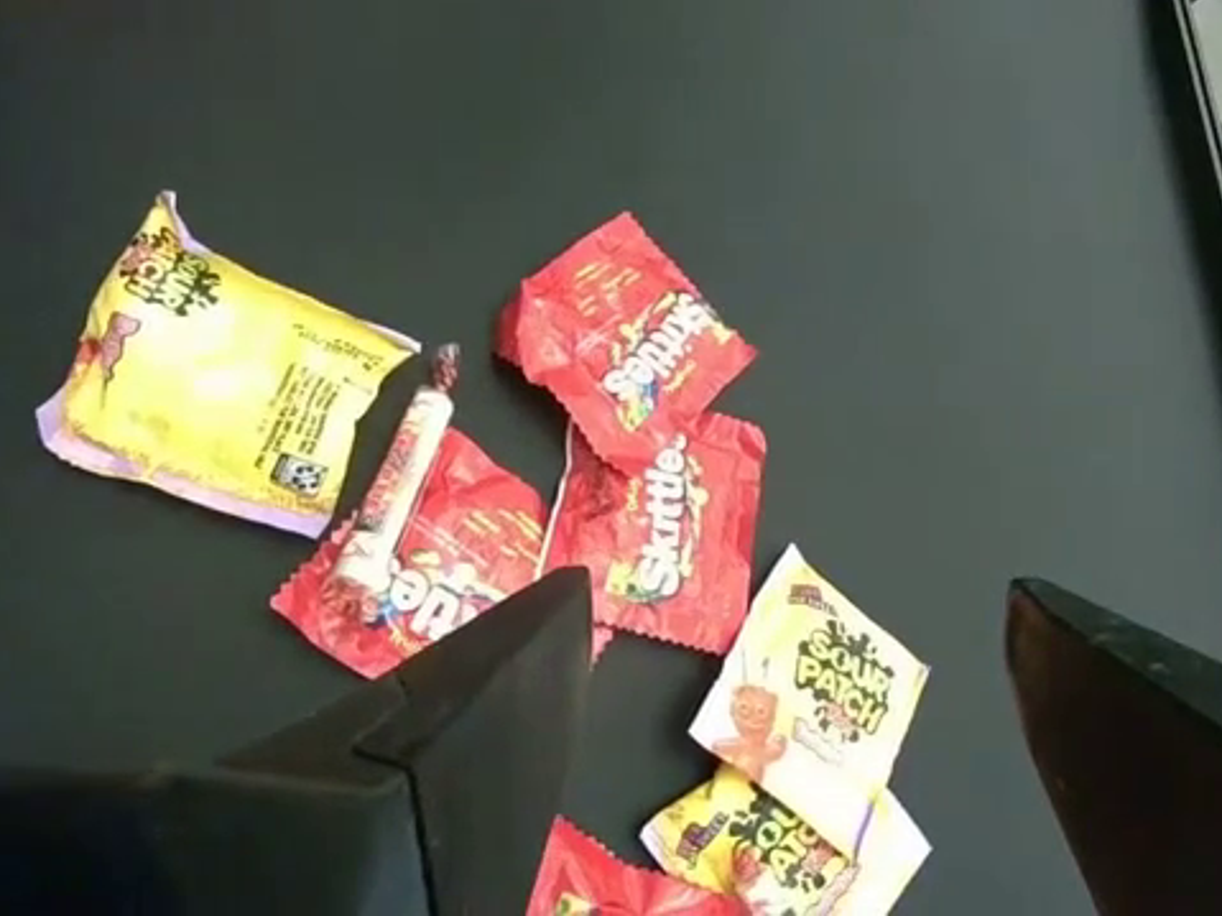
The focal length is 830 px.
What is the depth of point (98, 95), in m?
0.230
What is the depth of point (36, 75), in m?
0.225
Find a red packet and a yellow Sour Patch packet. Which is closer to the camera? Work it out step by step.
Red packet: pixel (613, 338), depth ≈ 27.8 cm
Yellow Sour Patch packet: pixel (205, 406), depth ≈ 21.1 cm
Compare the depths: 21.1 < 27.8
Answer: yellow Sour Patch packet
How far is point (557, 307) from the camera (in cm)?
27.2
